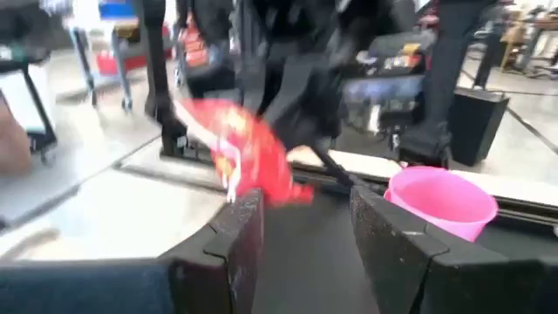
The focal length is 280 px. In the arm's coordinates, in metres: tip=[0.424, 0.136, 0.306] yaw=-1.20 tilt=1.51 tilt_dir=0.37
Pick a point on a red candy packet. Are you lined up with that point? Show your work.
Red candy packet: at (248, 153)
Going straight down, the gripper lands: below the picture
Error right in the picture ≈ -0.025 m
Error up in the picture ≈ 0.032 m
Picture right, in the arm's axes = (cos(yaw), sin(yaw)) = (cos(-1.20), sin(-1.20)) = (0.362, -0.932)
Picture up, in the arm's axes = (-sin(yaw), cos(yaw)) = (0.932, 0.362)
Move = error right · picture right + error up · picture up = -0.025 · (0.362, -0.932) + 0.032 · (0.932, 0.362) = (0.021, 0.035) m
Target = tip + move = (0.424, 0.136) + (0.021, 0.035) = (0.445, 0.171) m
Length of the move = √(0.021² + 0.035²) = 0.041 m
Lined up (within 0.02 m)? 0.041 ≥ 0.02, so no
